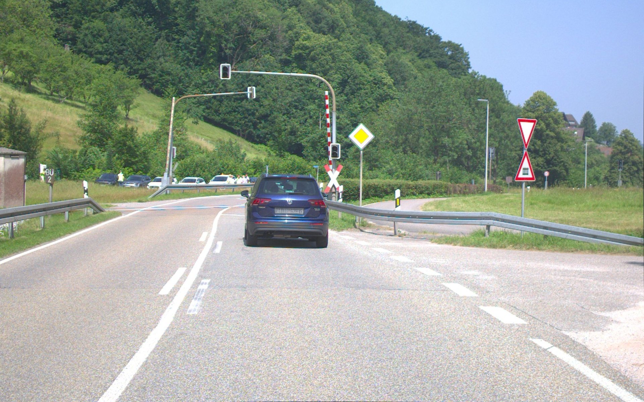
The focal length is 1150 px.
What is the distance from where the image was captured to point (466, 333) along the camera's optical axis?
11.6 metres

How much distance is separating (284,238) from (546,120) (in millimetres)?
7610

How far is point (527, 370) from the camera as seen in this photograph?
9409mm

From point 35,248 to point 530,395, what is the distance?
1598cm

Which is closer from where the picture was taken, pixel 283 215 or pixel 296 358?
pixel 296 358

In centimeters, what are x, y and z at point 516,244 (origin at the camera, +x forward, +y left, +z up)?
(2660, -456, -110)

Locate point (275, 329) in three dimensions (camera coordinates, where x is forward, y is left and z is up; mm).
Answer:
(11777, 450, -1349)

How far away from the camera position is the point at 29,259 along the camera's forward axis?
66.5 ft

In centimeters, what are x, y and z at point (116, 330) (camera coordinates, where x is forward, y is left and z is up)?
(1158, 205, -134)

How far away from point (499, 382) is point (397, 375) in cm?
83

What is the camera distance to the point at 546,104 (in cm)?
2770

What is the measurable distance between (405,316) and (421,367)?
3.56 metres

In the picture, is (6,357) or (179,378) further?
(6,357)

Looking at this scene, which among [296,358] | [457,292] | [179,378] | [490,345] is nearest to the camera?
[179,378]

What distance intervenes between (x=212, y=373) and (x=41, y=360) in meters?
1.61

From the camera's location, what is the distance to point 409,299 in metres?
14.9

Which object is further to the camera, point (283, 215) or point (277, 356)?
point (283, 215)

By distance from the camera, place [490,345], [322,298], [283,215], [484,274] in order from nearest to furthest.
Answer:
1. [490,345]
2. [322,298]
3. [484,274]
4. [283,215]

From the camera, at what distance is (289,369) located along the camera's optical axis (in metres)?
9.38

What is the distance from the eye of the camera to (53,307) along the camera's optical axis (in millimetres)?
13628

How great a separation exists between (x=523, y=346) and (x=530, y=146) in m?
17.0

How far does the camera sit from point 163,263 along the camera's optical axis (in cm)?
2006

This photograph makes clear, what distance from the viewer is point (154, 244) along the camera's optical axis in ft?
80.9
